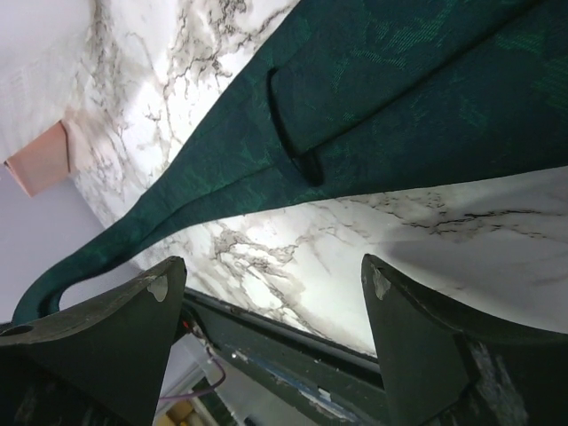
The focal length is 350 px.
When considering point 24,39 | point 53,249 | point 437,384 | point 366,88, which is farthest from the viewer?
point 53,249

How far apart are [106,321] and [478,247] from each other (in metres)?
0.115

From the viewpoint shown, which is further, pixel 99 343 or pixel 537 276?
pixel 537 276

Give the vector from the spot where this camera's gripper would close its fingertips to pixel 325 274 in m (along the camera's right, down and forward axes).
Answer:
(0.028, 0.015, 0.051)

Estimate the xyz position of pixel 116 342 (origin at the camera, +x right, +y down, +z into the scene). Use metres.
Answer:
(-0.043, 0.032, 0.087)

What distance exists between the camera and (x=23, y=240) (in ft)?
2.417

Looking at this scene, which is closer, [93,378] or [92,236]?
[93,378]

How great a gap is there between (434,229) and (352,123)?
0.049 m

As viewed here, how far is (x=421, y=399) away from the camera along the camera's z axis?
83mm

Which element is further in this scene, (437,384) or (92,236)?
(92,236)

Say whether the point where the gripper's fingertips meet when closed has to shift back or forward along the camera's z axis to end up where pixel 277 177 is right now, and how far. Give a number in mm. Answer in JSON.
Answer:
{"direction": "forward", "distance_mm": 19}

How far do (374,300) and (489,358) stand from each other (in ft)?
0.240

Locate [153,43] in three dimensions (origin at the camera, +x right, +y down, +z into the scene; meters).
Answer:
(-0.076, -0.098, 0.197)

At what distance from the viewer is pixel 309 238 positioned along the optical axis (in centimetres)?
19.1

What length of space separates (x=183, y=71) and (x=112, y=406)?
0.165 meters

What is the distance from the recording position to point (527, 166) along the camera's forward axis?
0.292 ft

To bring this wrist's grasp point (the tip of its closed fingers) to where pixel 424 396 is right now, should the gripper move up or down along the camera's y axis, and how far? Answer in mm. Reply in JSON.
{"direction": "down", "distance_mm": 23}

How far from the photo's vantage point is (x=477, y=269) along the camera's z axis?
12.3 centimetres

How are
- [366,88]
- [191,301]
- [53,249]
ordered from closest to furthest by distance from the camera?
[366,88] < [191,301] < [53,249]

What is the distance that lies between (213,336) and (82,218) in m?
0.468

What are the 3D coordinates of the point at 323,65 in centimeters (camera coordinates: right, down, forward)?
(1.2, -4.7, 11.0)

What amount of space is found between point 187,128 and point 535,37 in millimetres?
191

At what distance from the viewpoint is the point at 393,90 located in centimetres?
9.7

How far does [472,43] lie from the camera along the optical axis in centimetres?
7.9

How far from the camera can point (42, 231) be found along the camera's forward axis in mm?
756

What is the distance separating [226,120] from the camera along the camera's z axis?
0.169 meters

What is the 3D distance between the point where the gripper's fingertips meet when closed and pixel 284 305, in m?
0.132
